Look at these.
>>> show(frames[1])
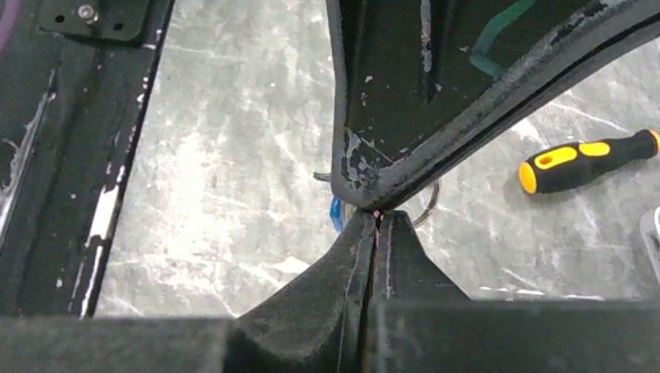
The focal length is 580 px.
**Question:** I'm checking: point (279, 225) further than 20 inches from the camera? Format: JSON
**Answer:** {"estimate": false}

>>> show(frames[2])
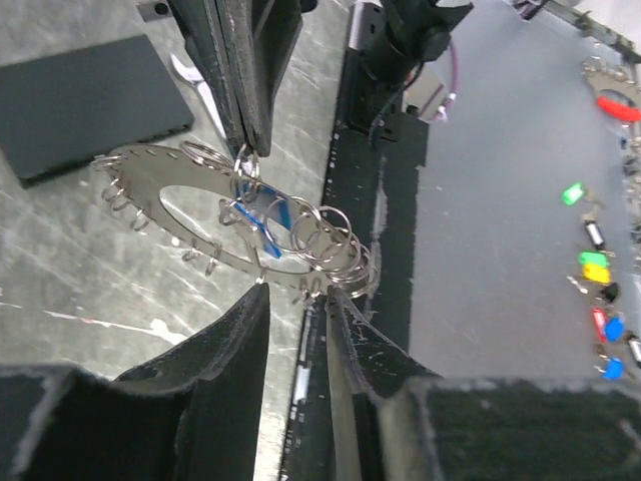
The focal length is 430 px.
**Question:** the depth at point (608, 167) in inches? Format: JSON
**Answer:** {"estimate_in": 27.4}

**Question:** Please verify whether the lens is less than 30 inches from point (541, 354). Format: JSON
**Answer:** {"estimate": true}

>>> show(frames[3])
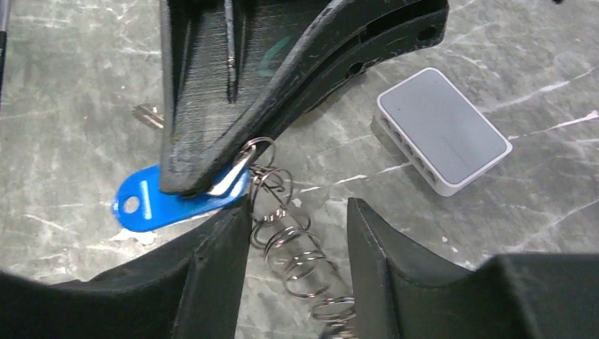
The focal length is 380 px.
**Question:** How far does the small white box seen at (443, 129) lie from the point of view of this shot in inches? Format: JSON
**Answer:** {"estimate_in": 12.4}

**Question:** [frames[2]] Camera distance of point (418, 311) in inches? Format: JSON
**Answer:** {"estimate_in": 18.7}

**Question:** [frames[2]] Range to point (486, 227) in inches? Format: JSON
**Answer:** {"estimate_in": 21.6}

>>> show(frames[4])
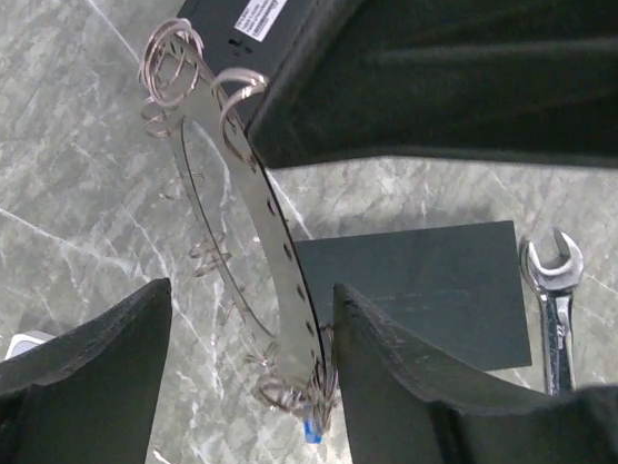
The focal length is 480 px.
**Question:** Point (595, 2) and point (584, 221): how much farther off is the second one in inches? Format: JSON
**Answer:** {"estimate_in": 11.9}

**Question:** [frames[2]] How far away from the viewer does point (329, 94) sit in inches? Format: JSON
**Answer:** {"estimate_in": 20.4}

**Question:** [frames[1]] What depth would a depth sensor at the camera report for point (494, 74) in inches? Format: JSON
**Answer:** {"estimate_in": 4.0}

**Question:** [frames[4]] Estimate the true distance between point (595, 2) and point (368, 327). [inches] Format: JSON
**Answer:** {"estimate_in": 2.7}

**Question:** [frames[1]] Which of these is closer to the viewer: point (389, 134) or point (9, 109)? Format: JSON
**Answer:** {"estimate": "point (389, 134)"}

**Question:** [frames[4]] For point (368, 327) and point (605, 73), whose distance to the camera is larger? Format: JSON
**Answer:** {"estimate": "point (368, 327)"}

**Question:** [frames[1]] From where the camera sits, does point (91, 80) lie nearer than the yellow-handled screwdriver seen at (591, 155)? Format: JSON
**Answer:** {"estimate": false}

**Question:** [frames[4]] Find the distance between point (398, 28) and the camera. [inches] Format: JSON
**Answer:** {"estimate_in": 3.1}

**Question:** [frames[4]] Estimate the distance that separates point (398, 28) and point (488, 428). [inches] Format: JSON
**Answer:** {"estimate_in": 2.4}

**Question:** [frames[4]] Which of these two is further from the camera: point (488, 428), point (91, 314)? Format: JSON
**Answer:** {"estimate": "point (91, 314)"}

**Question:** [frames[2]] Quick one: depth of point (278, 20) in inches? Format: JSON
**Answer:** {"estimate_in": 6.8}

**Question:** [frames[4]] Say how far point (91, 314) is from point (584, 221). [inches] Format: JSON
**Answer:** {"estimate_in": 14.4}

